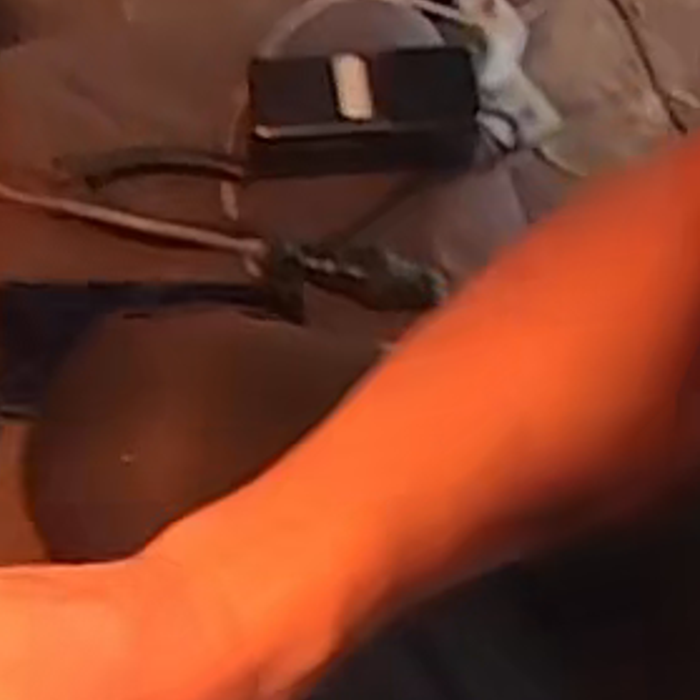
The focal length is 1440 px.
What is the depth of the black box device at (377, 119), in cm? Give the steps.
Endpoints: (245, 111), (481, 105)
Physical size ≈ 13.2 cm
Apparent size = √((481 − 245)² + (111 − 105)²) = 236 px
Depth = focal length × physical size ÷ apparent size = 1440 × 13.2 ÷ 236 = 80.5 cm
